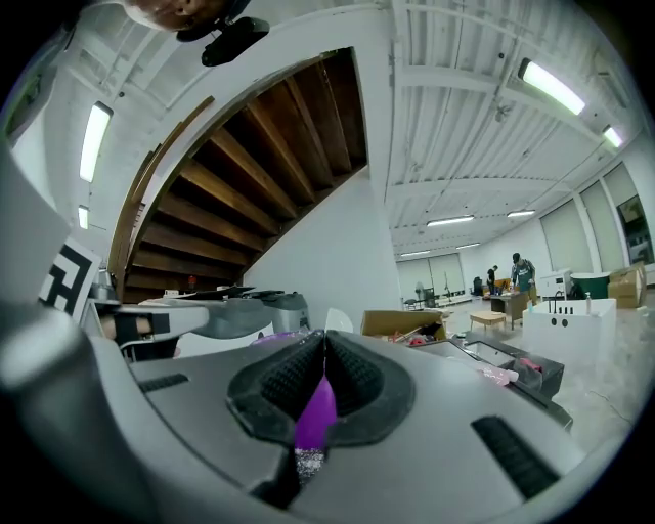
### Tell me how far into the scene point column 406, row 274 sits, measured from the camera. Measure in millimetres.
4320 millimetres

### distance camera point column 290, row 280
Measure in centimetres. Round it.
165 centimetres

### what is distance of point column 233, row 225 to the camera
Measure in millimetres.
1298 millimetres

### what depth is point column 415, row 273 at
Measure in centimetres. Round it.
428 centimetres

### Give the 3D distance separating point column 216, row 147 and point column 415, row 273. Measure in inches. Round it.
198 inches

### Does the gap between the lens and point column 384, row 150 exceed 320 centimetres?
no

